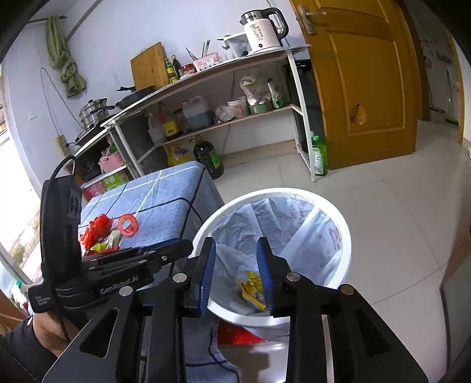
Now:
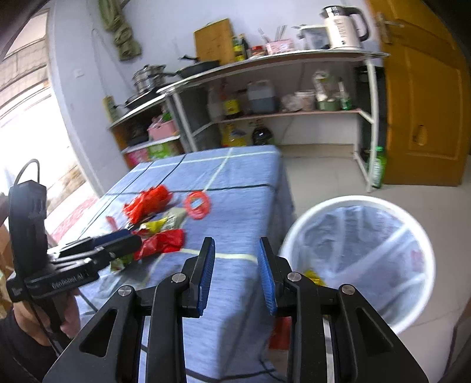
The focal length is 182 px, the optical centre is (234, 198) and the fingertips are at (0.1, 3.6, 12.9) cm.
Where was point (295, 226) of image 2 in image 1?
[202, 228]
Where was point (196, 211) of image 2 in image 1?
[127, 231]
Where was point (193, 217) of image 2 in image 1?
[126, 235]
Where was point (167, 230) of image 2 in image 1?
[108, 249]
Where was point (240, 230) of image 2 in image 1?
[157, 240]
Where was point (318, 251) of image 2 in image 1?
[242, 247]
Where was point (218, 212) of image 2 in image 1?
[144, 228]
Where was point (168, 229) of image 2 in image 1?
[108, 248]
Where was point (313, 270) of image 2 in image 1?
[244, 265]
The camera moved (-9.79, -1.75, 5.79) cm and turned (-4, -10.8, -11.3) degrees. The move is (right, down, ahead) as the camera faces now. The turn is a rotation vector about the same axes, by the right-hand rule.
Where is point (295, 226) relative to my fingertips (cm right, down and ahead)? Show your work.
Same point in image 1: (202, 228)
Lens distortion: too large to triangulate
Estimated depth ≈ 26.2 cm
Right of the camera ≈ 9.3 cm
Down from the camera ≈ 4.2 cm
From the fingertips = (right, down, depth) - fingertips = (9.3, 4.2, 26.2) - (0.1, 3.6, 12.9) = (9.2, 0.6, 13.3) cm
Between the fingers? no
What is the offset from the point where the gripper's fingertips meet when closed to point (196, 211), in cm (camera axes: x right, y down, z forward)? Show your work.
Same point in image 1: (127, 231)
Lens distortion: too large to triangulate
Estimated depth ≈ 30.3 cm
Right of the camera ≈ -6.5 cm
Down from the camera ≈ 2.4 cm
From the fingertips = (right, down, depth) - fingertips = (-6.5, 2.4, 30.3) - (0.1, 3.6, 12.9) = (-6.6, -1.2, 17.4) cm
Between the fingers? no
